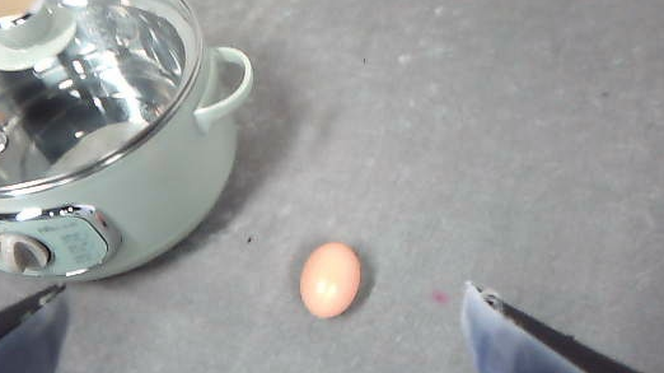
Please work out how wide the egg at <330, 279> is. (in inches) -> Just about 1.8 in.
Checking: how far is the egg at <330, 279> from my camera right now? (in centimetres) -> Roughly 41.0 cm.
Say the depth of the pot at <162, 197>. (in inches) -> The camera is 16.6 in from the pot at <162, 197>.
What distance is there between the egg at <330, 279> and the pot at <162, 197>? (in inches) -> ~5.4 in
